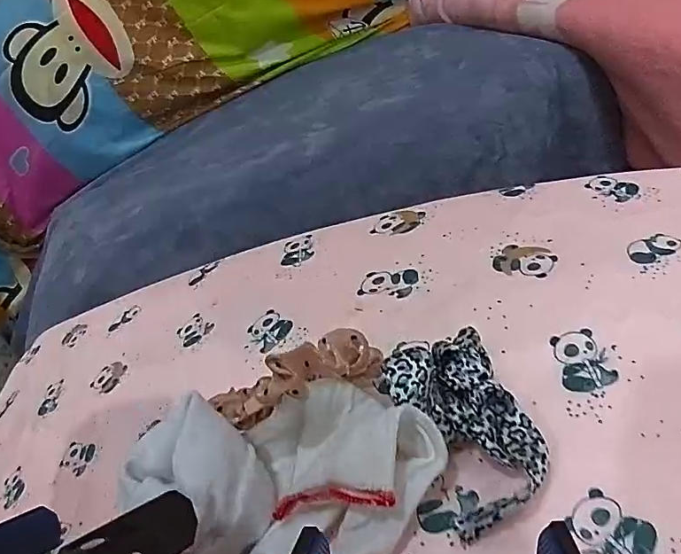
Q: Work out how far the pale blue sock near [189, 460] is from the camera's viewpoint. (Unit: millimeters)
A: 191 millimeters
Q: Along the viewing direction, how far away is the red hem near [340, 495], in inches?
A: 7.2 inches
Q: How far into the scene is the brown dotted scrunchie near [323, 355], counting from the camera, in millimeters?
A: 216 millimeters
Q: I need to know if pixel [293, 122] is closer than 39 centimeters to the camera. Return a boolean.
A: false
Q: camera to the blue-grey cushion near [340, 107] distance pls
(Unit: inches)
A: 25.1 inches
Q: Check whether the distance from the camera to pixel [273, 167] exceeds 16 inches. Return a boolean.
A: true
